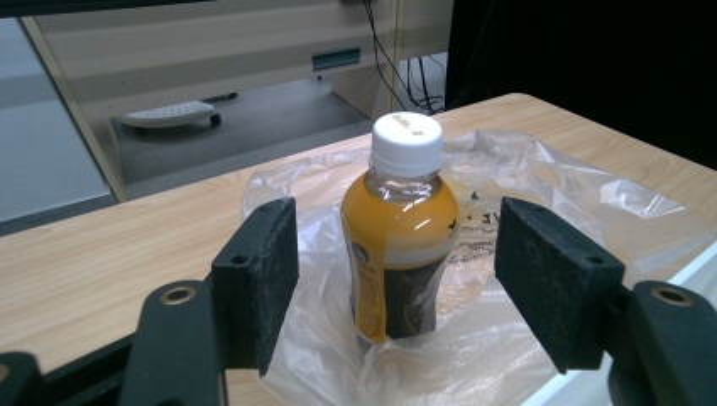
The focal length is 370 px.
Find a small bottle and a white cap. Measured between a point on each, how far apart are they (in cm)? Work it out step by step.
Small bottle: at (399, 205), depth ≈ 15.9 cm
White cap: at (406, 139), depth ≈ 14.7 cm
Gap across the image ≈ 2.7 cm
Depth gap = 15.9 - 14.7 = 1.2 cm
Total distance = √(gap across the image² + depth gap²) = √(2.7² + 1.2²) = 3.0 cm
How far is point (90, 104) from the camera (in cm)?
114.4
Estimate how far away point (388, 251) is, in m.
0.162
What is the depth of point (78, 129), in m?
1.139
